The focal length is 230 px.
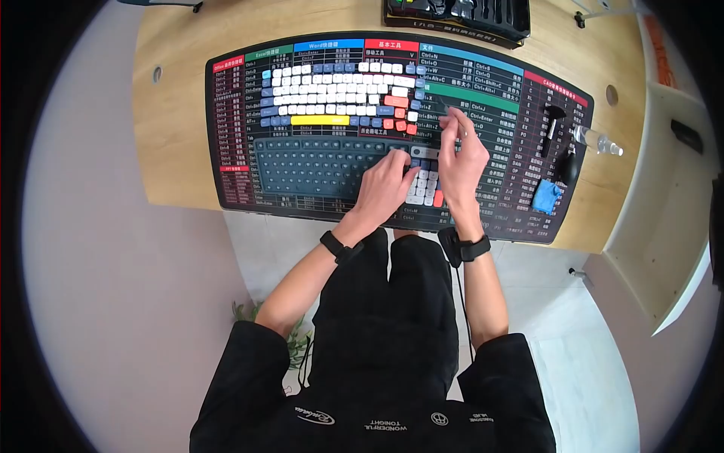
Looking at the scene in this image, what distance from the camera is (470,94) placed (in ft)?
1.110

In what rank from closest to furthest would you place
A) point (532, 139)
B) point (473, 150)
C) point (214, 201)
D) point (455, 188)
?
point (473, 150) < point (455, 188) < point (532, 139) < point (214, 201)

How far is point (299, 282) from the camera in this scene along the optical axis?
0.351 metres

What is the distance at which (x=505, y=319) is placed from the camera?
1.082 feet

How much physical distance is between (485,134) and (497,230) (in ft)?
0.733

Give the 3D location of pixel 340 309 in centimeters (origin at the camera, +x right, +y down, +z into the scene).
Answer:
(-8.2, 17.6, 50.9)

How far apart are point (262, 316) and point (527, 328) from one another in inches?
88.92

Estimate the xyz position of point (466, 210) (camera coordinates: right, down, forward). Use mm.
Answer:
(135, -35, 327)

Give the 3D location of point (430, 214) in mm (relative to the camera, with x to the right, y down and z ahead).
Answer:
(117, -41, 481)

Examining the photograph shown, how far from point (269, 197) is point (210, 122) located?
249mm

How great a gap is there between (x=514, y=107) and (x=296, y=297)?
0.519 meters

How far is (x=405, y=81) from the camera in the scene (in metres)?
0.334

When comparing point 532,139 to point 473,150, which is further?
point 532,139

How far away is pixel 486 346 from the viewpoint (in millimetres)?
317

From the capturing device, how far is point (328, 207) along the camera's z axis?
0.497 metres

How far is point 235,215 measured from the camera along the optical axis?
4.926ft

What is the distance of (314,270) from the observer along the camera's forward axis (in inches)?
14.24

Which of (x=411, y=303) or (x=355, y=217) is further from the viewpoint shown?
(x=411, y=303)

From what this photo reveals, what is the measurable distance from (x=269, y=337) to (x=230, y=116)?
454mm

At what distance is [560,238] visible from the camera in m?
0.474

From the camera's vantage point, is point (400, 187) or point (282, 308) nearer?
point (282, 308)

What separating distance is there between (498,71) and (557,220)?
0.376 metres

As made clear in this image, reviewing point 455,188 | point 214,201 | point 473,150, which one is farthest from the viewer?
point 214,201
